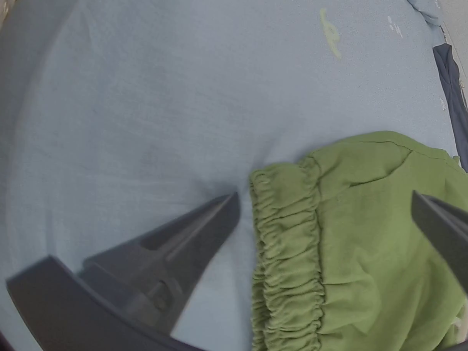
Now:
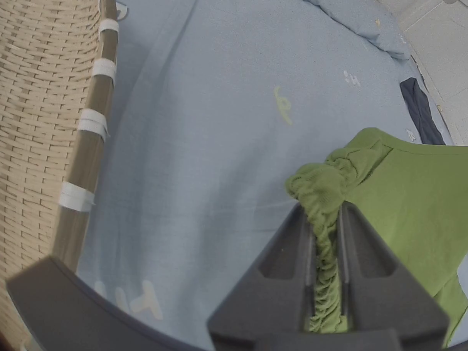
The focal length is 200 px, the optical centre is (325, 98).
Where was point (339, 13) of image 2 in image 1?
out of view
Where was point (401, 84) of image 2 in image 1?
[434, 49]
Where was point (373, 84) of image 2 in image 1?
[412, 40]
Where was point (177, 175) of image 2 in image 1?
[168, 106]
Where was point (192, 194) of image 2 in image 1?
[193, 143]
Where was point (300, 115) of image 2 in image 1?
[348, 51]
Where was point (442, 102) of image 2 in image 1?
[464, 78]
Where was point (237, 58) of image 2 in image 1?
out of view
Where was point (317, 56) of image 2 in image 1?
out of view
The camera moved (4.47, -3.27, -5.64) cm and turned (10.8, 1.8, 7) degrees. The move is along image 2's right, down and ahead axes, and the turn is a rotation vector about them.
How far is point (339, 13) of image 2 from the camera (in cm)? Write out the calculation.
In image 1: out of view, so can't triangulate
Estimated depth ≈ 54.0 cm
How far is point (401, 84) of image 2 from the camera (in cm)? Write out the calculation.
In image 1: (434, 49)
Lens distortion: too large to triangulate
Estimated depth ≈ 63.9 cm
